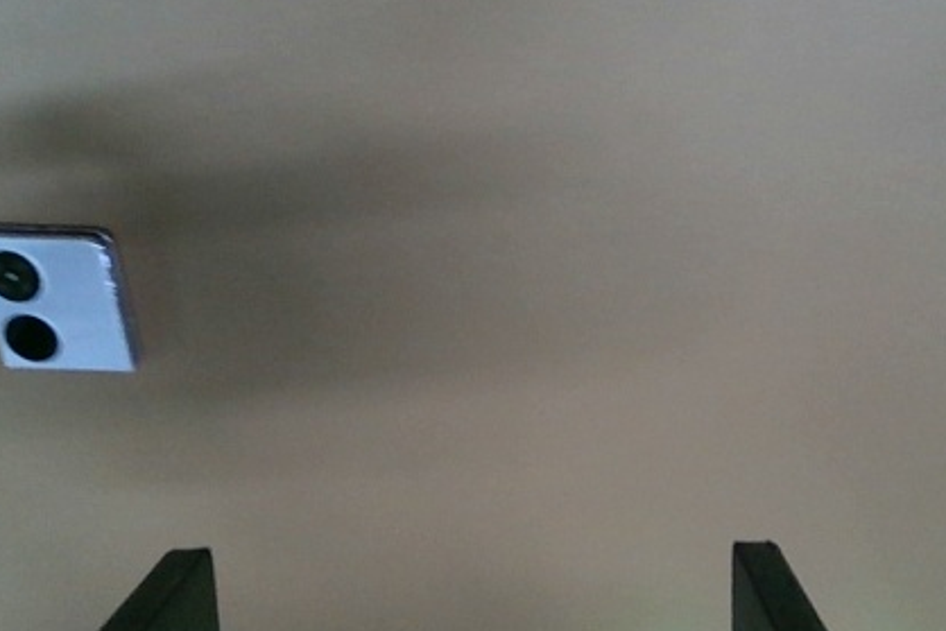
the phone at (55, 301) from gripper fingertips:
16 inches.
